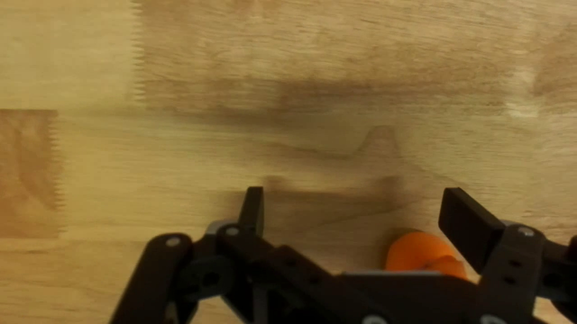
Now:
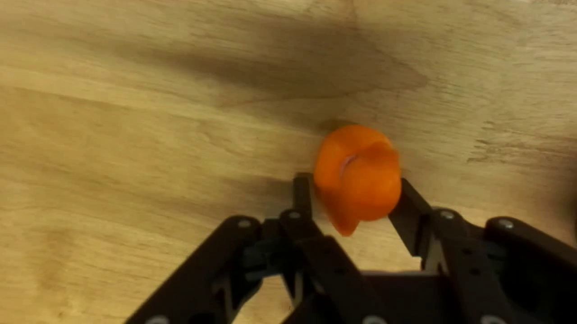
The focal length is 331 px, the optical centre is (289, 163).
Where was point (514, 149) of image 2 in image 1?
[555, 230]
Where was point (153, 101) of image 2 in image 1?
hidden
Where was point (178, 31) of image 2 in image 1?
[258, 179]
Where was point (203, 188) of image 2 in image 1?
hidden
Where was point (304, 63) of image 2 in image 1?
[361, 188]
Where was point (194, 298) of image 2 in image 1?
on the gripper
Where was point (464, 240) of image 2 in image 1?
on the gripper
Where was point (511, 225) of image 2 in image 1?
on the gripper
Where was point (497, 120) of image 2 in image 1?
[534, 208]
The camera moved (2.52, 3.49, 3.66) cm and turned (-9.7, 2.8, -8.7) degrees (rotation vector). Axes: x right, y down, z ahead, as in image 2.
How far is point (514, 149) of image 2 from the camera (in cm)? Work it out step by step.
In image 1: (555, 230)
Lens distortion: small
Without the rotation = (555, 230) rotated by (9.7, -2.8, 8.7) degrees = (514, 207)
Shift in y = 207 − 149 = 58 px
Pixels from centre = 207 − 163 = 44 px
Depth = (focal length × move down − pixels from centre × move ahead) / shift = (331 × 3.49 − 44 × 3.66) / 58 = (1155.19 − 161.04) / 58 = 994.15 / 58 = 17.1 cm
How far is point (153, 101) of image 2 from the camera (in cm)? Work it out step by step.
In image 1: hidden, so can't triangulate
Depth ≈ 16.3 cm
